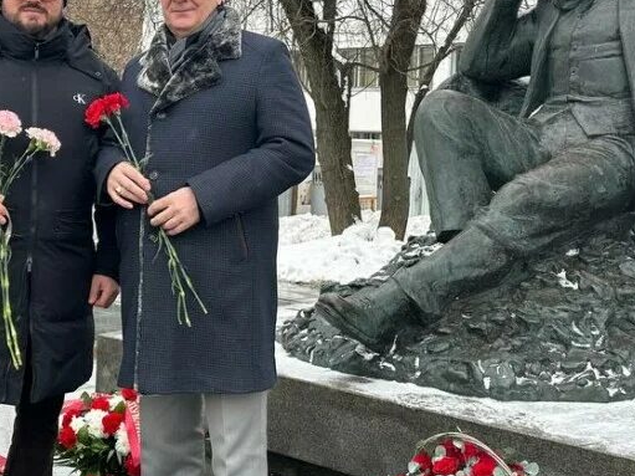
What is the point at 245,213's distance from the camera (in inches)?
111

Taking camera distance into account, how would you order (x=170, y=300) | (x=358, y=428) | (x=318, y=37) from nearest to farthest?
(x=170, y=300) < (x=358, y=428) < (x=318, y=37)

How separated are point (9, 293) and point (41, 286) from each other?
0.10 meters

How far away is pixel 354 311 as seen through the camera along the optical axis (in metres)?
3.94

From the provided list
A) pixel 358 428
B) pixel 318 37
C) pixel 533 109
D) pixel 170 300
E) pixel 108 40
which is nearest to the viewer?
pixel 170 300

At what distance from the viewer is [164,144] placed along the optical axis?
2867 millimetres

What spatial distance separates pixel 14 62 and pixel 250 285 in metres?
0.93

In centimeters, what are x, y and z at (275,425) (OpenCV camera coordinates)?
(-16, 70, 415)

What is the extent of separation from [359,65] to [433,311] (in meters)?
9.05

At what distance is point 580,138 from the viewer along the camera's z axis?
179 inches

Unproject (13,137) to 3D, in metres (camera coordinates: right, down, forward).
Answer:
(-0.82, -0.27, 2.89)

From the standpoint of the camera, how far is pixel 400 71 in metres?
11.9

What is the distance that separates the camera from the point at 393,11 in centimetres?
1130

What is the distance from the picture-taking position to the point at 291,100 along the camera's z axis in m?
2.84

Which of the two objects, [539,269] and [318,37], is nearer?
[539,269]

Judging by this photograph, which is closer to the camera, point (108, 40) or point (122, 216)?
point (122, 216)

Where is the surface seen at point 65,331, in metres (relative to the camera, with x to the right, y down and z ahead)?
(-0.70, 0.26, 3.01)

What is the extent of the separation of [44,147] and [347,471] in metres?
1.76

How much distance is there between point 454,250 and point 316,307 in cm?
57

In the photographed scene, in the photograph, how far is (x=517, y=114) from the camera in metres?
5.11

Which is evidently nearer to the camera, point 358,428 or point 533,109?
point 358,428

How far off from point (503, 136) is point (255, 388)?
2.14 metres

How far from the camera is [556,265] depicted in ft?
14.5
